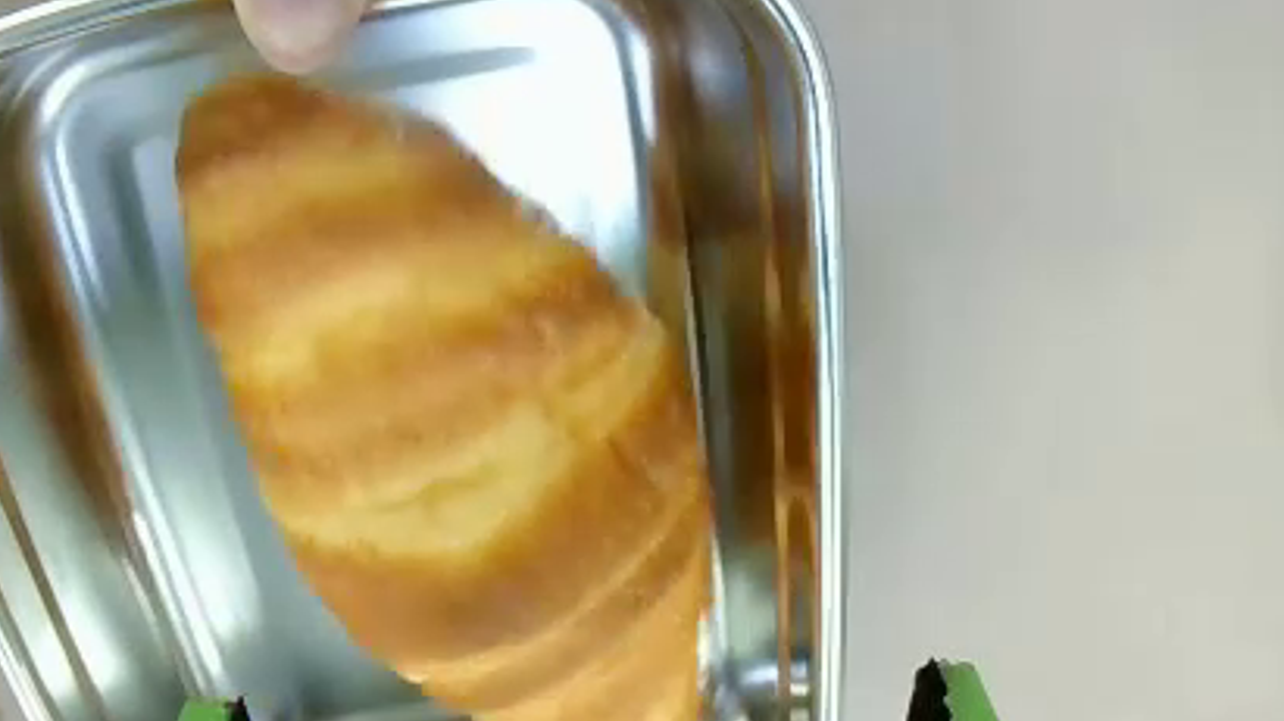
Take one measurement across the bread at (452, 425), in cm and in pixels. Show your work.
Real span ~ 12.0 cm
Endpoints: (179, 152), (698, 671)
Apparent span = sqrt((698 - 179)**2 + (671 - 152)**2) = 734 px
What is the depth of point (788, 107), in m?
0.14
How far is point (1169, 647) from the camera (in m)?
0.27
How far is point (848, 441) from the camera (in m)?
0.22
